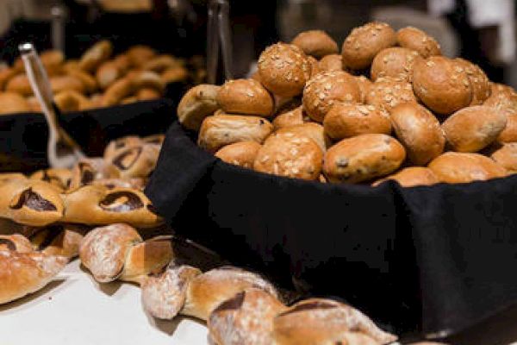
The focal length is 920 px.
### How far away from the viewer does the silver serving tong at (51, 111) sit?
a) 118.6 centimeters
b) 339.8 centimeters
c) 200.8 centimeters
a

